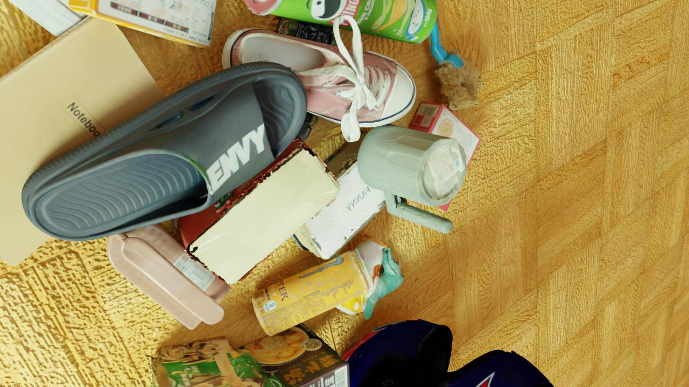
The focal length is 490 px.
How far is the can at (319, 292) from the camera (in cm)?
61.9
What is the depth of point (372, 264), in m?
0.654
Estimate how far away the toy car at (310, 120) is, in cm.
55.6
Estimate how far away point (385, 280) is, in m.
0.729
